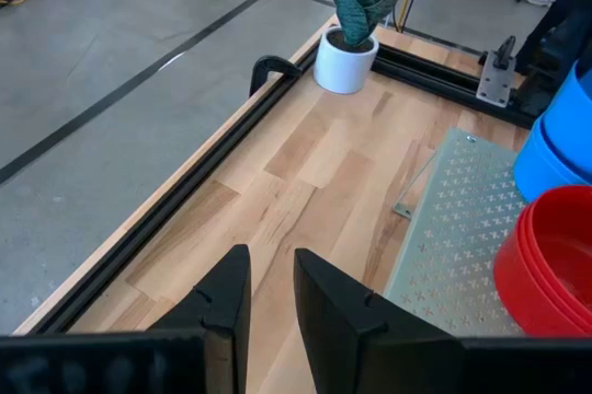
How far should the hand move laterally to line up with the red bowl at 559,220? Use a full sentence.
=> The left/right gap between the gripper fingers and the red bowl at 559,220 measures 9 inches to the right.
Compute the lateral displacement of the small blue bowl at 544,174 from the center of the fingertips. Use a full sentence.
=> For the fingers to line up with the small blue bowl at 544,174, the hand should shift 9 inches to the right.
After going 2 inches forward, am I still short of the red bowl at 559,220? True or false?
=> True
In this picture, how far from the camera is the small blue bowl at 544,174? Use a full sentence.
=> The range from the camera to the small blue bowl at 544,174 is 11 inches.
